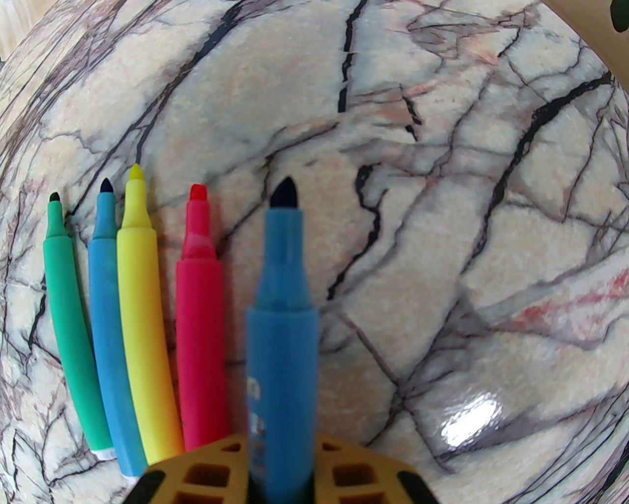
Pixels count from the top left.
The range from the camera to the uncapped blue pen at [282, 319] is 6 cm.
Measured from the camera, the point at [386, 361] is 9 cm away.
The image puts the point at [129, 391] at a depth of 10 cm.
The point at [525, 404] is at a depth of 8 cm.
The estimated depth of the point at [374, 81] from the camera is 10 cm.
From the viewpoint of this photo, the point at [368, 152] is 10 cm away.
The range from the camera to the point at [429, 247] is 9 cm.
